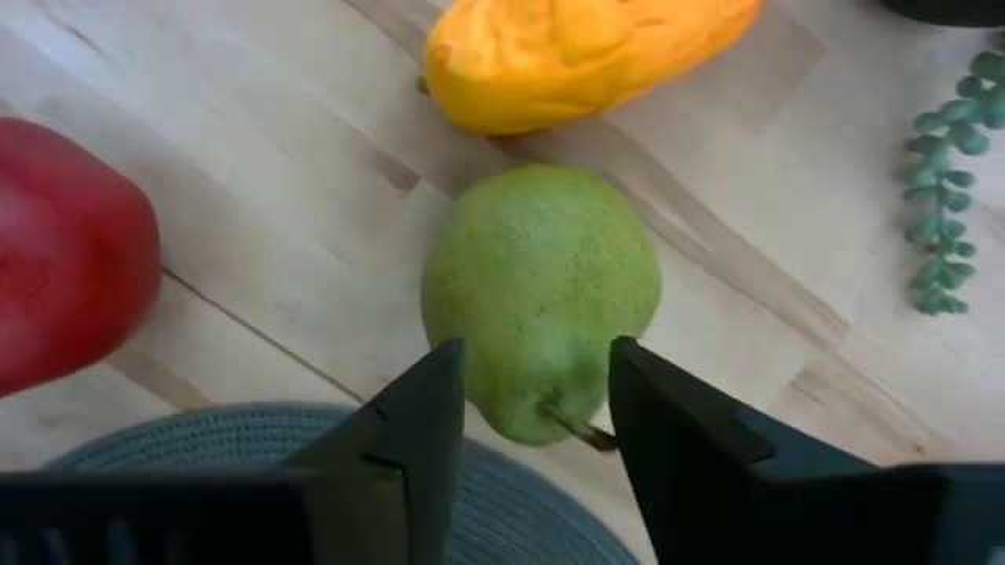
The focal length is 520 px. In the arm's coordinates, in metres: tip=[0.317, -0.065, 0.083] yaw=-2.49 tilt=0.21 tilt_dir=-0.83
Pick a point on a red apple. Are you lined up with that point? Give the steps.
Red apple: pixel (69, 251)
Where the gripper would land: (545, 346)
Gap right in the picture: about -0.126 m
Gap up in the picture: about 0.023 m
Picture right, in the arm's axes = (cos(yaw), sin(yaw)) = (cos(-2.49), sin(-2.49)) = (-0.795, -0.606)
Picture up, in the arm's axes = (-sin(yaw), cos(yaw)) = (0.606, -0.795)
Move = gap right * picture right + gap up * picture up = -0.126 * (-0.795, -0.606) + 0.023 * (0.606, -0.795) = (0.114, 0.058) m
Target = tip + move = (0.317, -0.065) + (0.114, 0.058) = (0.431, -0.007) m
Length of the move = sqrt(0.114^2 + 0.058^2) = 0.128 m
Lined up (within 0.02 m)? 0.128 >= 0.02, so no
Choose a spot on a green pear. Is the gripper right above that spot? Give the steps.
Green pear: pixel (542, 298)
Where the gripper would land: (545, 346)
Gap right in the picture: about 0.000 m
Gap up in the picture: about 0.011 m
Picture right, in the arm's axes = (cos(yaw), sin(yaw)) = (cos(-2.49), sin(-2.49)) = (-0.795, -0.606)
Picture up, in the arm's axes = (-sin(yaw), cos(yaw)) = (0.606, -0.795)
Move = gap right * picture right + gap up * picture up = 0.000 * (-0.795, -0.606) + 0.011 * (0.606, -0.795) = (0.007, -0.009) m
Target = tip + move = (0.317, -0.065) + (0.007, -0.009) = (0.324, -0.074) m
Length of the move = sqrt(0.007^2 + (-0.009)^2) = 0.011 m
Lined up (within 0.02 m)? 0.011 < 0.02, so yes
